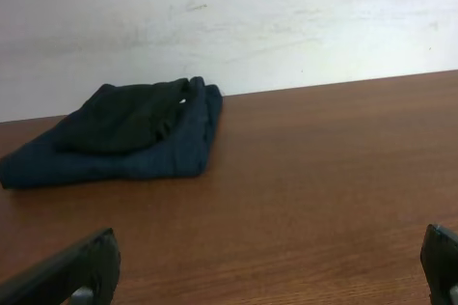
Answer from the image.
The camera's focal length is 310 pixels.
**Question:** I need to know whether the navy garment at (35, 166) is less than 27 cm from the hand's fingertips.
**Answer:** No.

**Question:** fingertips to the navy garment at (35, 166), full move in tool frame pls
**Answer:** Left 30.1 cm, down 14.0 cm, forward 26.1 cm.

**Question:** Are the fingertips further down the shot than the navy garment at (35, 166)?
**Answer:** Yes.

